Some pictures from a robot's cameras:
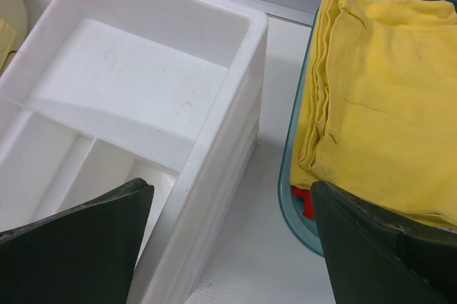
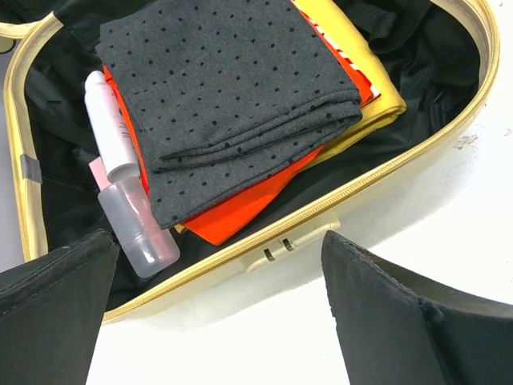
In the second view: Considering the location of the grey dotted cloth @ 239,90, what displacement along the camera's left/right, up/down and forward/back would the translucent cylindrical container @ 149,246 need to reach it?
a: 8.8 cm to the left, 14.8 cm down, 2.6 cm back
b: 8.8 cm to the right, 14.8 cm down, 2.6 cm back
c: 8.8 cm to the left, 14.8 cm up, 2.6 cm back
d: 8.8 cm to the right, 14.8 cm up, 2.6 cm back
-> d
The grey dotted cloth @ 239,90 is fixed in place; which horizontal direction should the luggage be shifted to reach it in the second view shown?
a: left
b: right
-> a
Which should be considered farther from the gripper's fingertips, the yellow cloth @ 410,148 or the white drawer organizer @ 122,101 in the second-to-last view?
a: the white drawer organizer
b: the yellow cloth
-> b
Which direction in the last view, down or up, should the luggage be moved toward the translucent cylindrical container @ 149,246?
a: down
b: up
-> a
